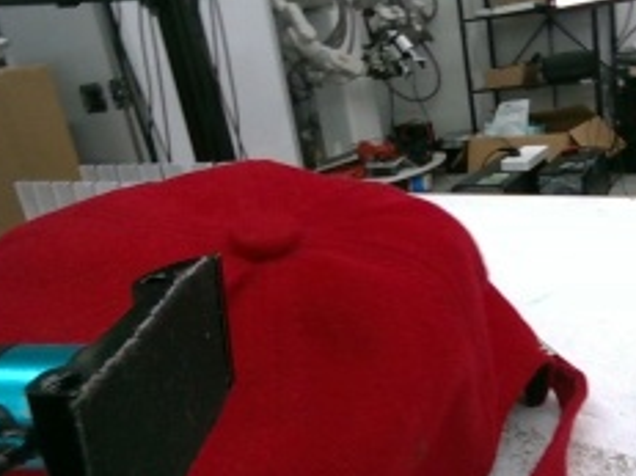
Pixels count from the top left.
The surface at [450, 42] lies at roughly 11 ft from the camera.
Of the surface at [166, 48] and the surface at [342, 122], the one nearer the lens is the surface at [166, 48].
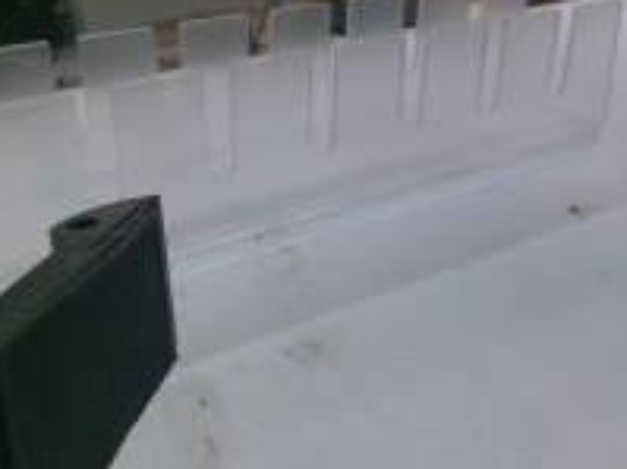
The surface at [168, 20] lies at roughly 6 ft from the camera.
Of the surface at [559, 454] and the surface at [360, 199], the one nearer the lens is the surface at [559, 454].
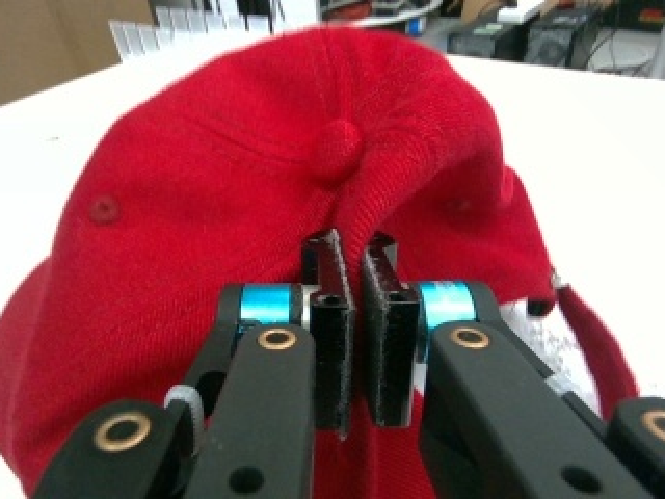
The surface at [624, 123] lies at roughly 1 ft from the camera.
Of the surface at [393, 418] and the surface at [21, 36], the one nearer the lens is the surface at [393, 418].
